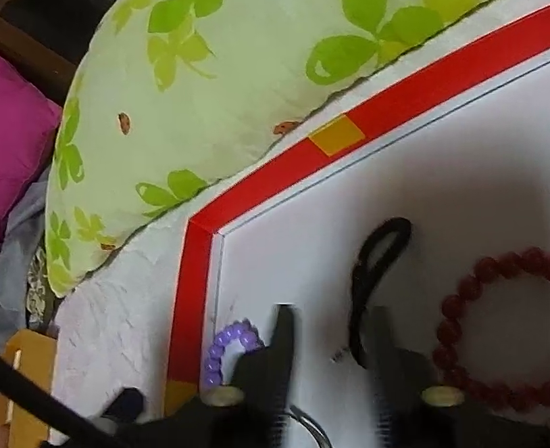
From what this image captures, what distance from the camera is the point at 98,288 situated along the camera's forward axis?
0.48 meters

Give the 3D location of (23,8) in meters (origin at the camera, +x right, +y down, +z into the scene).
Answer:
(-0.584, -0.468, 0.719)

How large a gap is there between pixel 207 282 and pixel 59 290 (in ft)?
1.31

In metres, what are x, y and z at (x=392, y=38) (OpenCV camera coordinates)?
(0.067, -0.108, 0.218)

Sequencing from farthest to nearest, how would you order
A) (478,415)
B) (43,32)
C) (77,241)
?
(43,32)
(77,241)
(478,415)

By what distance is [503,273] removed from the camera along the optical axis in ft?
0.43

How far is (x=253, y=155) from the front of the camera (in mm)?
305

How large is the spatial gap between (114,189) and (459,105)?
31.1 cm

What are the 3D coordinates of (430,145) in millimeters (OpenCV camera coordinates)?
(72, -36, 182)

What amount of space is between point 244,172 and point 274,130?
0.05 m

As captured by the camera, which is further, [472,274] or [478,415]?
[472,274]

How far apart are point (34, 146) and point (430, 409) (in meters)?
0.80

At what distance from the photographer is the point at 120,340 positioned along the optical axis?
1.230 feet

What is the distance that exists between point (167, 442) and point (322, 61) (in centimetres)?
22.1

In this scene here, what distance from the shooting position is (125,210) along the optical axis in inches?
15.22

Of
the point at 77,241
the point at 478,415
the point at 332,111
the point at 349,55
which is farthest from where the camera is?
the point at 77,241

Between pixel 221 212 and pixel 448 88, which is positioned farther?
pixel 221 212

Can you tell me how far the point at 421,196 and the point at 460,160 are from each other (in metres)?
0.02

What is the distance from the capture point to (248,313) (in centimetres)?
23.8

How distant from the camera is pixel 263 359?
4.14 inches

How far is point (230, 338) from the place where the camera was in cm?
23.9

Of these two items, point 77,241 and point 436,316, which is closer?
point 436,316

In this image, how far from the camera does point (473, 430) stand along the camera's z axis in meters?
0.07
